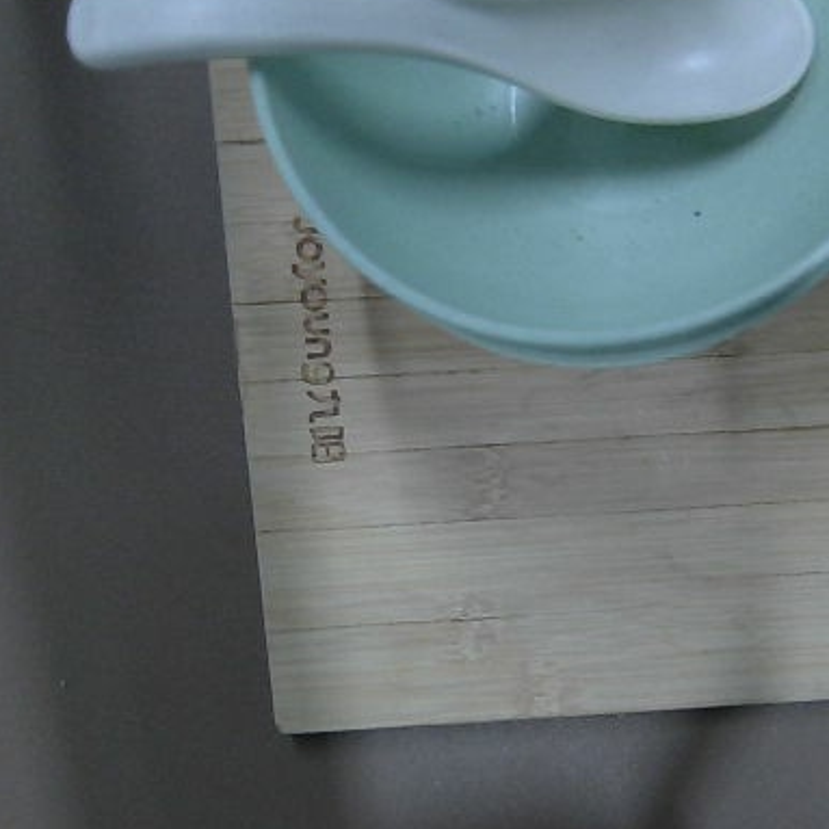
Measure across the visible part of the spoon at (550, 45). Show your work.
True span: about 15.0 cm
Edges: (70, 45), (812, 45)
Span in pixels = 812 - 70 = 742 px
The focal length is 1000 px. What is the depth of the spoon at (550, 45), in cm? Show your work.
Distance = focal length * true span / span in pixels = 1000 * 15.0 / 742 = 20.2 cm
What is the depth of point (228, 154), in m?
0.282
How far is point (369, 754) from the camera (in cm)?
32.0
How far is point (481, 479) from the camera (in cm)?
29.8
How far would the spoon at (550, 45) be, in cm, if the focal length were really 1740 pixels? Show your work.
Distance = focal length * true span / span in pixels = 1740 * 15.0 / 742 = 35.2 cm
